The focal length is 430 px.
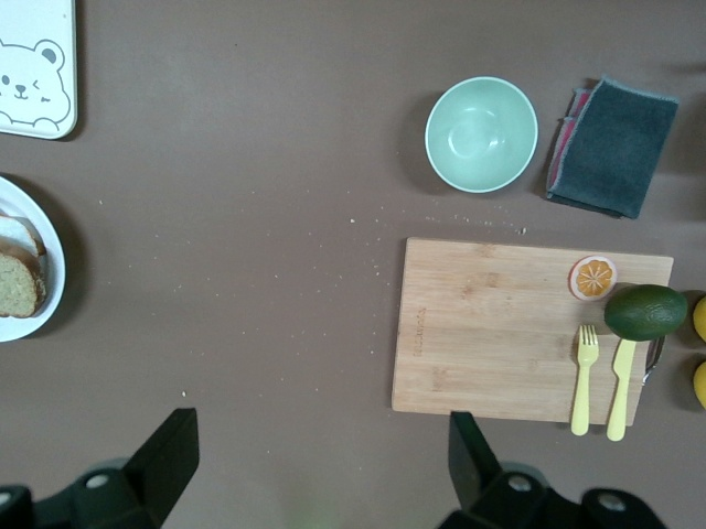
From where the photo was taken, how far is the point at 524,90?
1.611ft

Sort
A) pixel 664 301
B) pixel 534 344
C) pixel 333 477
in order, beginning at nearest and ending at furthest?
pixel 664 301 < pixel 534 344 < pixel 333 477

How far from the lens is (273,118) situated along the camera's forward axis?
508 mm

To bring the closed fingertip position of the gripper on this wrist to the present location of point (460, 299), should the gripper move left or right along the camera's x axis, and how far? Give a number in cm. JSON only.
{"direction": "right", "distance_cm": 14.2}

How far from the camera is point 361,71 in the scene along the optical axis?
492mm

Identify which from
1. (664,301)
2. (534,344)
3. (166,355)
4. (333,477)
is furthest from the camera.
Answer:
(333,477)

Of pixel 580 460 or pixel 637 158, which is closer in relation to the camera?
pixel 637 158

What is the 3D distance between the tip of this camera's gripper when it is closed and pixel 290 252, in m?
0.396

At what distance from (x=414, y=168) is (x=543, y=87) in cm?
17.3

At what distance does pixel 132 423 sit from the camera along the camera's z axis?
2.009ft

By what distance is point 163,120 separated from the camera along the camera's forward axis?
512 millimetres

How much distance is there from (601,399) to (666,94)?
0.385 meters

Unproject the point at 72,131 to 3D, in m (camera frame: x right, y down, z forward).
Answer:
(-0.348, -0.165, 0.518)

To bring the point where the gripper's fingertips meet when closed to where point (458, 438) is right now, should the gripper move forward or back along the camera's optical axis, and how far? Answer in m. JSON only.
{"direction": "back", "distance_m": 0.032}

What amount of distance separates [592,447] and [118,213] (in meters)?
0.717

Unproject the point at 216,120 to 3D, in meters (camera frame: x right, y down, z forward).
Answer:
(-0.167, -0.175, 0.510)

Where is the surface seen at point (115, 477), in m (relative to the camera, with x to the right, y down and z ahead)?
(-0.062, 0.055, 0.109)

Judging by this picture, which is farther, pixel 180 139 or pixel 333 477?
pixel 333 477

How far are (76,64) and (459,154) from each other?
46.2 cm

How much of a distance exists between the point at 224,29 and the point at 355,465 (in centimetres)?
59.6

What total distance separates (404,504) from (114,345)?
47.6 cm

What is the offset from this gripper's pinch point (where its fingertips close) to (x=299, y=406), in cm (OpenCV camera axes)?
(-6.8, 13.6, 43.3)

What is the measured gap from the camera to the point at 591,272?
1.708 ft

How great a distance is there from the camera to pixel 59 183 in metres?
0.534

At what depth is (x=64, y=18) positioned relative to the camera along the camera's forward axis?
48.4 cm

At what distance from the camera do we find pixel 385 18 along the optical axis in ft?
1.568

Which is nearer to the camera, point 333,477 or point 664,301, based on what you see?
point 664,301
